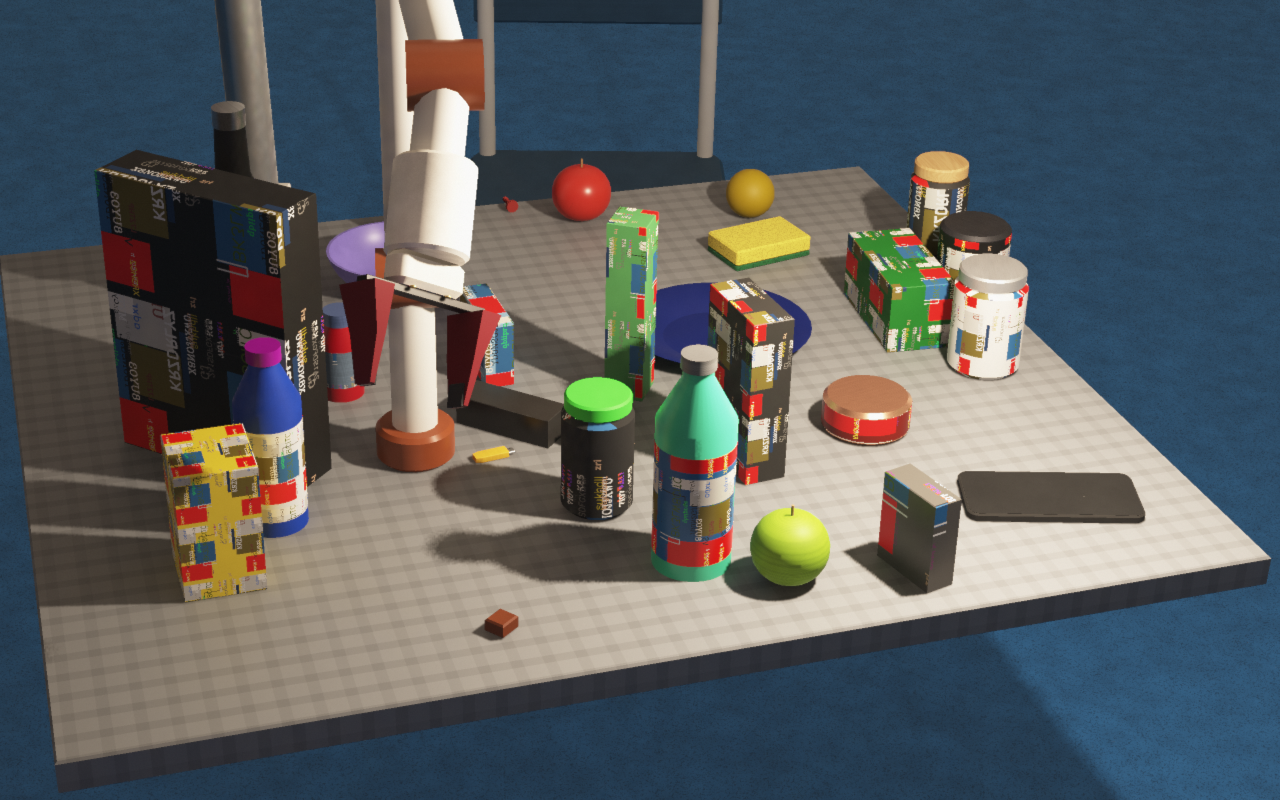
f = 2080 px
Operator: How far would I have to move to get from the ball at (750, 193) to the box at (214, 512) in a straight line?
Robot: 0.91 m.
Operator: How much distance separates the camera from the box at (214, 512)?
Robot: 1.68 m.
Operator: Say how far the can at (866, 410) is from the spot at (414, 309).
Robot: 0.44 m.
Operator: what is the distance from camera to the ball at (750, 193) minus the distance to the can at (866, 410)
Robot: 0.44 m.
Operator: From the camera's point of view, is the spot at (993, 497) or the spot at (39, 783) farther away?
Robot: The spot at (39, 783).
Operator: how far is the spot at (532, 327) from the spot at (39, 783) in real life
Robot: 1.14 m.
Operator: Estimate the distance from the camera to the spot at (414, 309).
Robot: 1.84 m.
